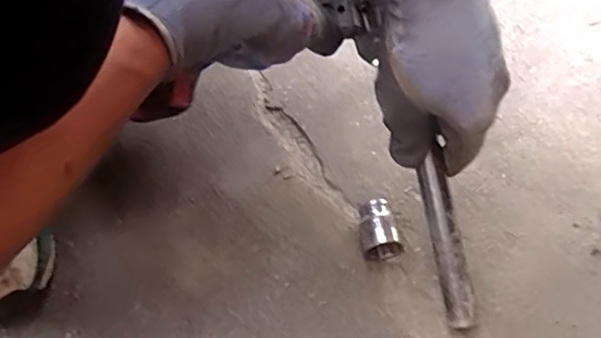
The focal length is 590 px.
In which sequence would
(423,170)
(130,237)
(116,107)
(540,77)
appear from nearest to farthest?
(116,107)
(423,170)
(130,237)
(540,77)

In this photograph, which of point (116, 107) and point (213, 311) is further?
point (213, 311)

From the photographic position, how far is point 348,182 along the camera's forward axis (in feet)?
1.562

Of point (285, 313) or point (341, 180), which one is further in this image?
point (341, 180)

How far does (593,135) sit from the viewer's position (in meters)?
0.493

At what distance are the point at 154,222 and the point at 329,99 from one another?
0.183 meters

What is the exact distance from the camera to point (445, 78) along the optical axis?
33.1 cm

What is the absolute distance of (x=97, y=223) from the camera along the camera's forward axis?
1.498 ft

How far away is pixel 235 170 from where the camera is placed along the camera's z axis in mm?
480

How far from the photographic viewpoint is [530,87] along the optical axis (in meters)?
0.520

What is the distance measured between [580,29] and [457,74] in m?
0.291

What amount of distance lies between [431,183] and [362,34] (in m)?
0.114

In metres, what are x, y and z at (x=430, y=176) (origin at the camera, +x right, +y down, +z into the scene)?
(0.089, 0.005, 0.406)

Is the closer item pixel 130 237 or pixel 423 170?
pixel 423 170

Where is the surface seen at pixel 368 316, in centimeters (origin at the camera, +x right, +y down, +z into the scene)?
(4.8, 10.4, 41.7)

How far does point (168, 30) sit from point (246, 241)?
0.587ft

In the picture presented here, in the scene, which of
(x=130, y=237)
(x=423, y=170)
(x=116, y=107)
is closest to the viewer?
(x=116, y=107)

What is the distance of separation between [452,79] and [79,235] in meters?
0.297

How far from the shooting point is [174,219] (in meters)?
0.457

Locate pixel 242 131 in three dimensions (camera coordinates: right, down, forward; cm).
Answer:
(-4.9, -3.2, 49.8)

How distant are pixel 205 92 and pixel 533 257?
300 mm

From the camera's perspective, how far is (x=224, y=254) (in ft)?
1.450

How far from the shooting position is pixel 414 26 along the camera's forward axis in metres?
0.315
